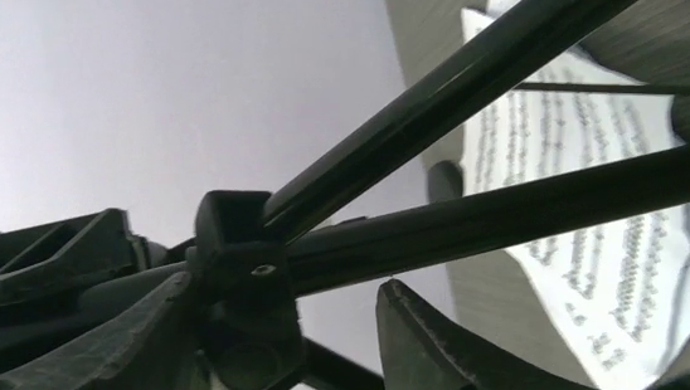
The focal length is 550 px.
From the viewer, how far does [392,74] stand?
2.734ft

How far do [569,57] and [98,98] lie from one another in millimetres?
628

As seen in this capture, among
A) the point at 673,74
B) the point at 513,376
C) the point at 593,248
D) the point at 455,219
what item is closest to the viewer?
the point at 513,376

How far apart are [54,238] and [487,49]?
0.15 metres

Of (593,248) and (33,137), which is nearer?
(593,248)

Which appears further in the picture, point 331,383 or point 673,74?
point 673,74

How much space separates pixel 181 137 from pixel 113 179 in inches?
4.51

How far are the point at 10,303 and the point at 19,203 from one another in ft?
2.28

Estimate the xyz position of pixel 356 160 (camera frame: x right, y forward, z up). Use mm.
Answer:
(2, 128, 8)

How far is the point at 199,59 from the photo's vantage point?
2.576ft

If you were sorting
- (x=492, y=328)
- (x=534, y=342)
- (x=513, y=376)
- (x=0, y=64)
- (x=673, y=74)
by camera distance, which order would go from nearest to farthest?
(x=513, y=376) < (x=673, y=74) < (x=534, y=342) < (x=492, y=328) < (x=0, y=64)

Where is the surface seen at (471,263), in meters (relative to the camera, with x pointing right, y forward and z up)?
(0.150, 0.664, -0.083)

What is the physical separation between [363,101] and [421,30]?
189 mm

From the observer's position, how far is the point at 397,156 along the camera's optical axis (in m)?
0.13

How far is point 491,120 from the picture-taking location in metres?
0.53

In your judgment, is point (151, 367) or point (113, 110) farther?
point (113, 110)

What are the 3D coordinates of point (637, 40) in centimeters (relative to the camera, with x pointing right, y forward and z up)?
(16.7, 32.9, 8.8)

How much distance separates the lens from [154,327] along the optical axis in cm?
9.9

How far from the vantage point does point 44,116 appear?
74.5cm

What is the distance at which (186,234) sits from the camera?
2.546 feet

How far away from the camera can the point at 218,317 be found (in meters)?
0.14

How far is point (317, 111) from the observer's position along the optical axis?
32.05 inches

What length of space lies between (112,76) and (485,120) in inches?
20.79
